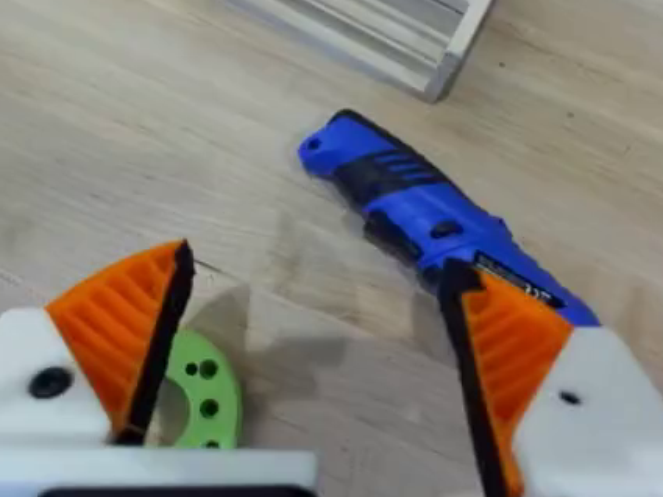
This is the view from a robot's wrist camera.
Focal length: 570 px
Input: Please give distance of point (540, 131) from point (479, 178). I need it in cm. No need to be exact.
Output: 5 centimetres
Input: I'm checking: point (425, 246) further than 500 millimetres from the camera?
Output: nope
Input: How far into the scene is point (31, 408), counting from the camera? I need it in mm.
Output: 118 millimetres
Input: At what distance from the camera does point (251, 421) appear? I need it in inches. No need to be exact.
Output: 12 inches
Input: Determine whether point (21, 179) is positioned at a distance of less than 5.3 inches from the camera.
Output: nope
